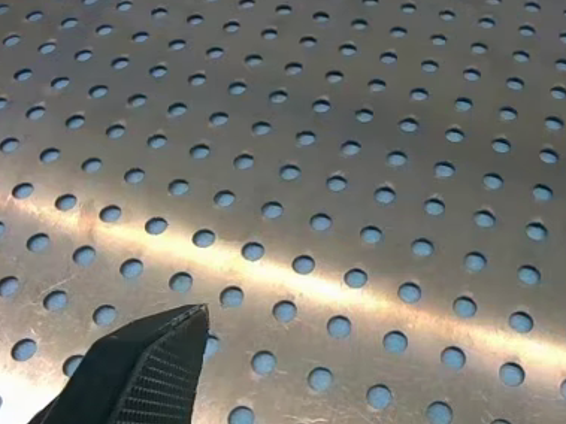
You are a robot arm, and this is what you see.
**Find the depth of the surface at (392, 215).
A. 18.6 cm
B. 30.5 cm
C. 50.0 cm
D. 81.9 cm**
A

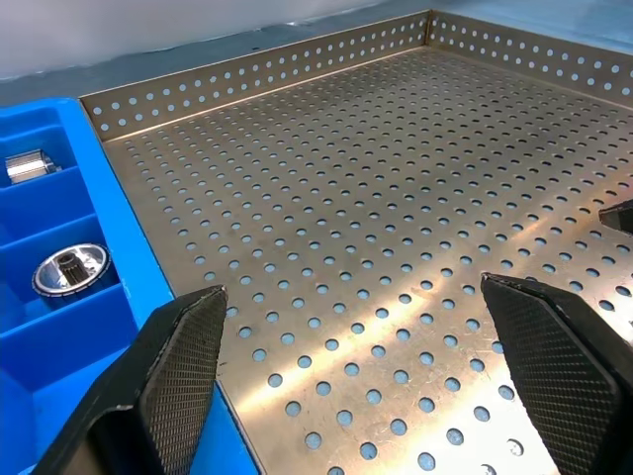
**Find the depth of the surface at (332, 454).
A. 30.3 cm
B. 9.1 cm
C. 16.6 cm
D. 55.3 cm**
C

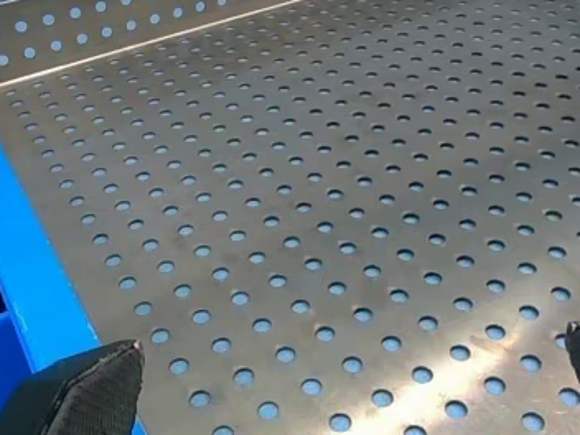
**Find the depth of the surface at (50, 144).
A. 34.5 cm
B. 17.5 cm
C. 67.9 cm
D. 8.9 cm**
A

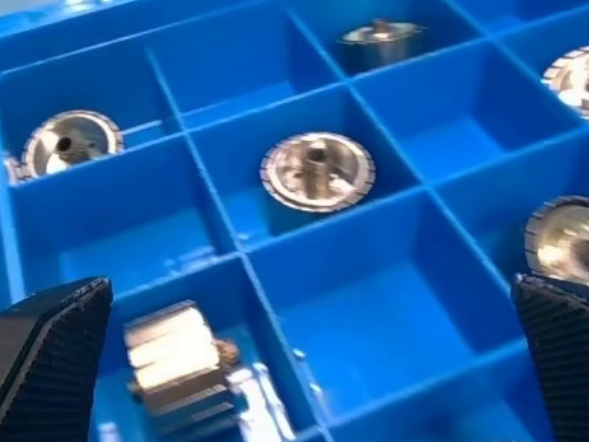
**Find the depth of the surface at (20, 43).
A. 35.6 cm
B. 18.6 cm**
B

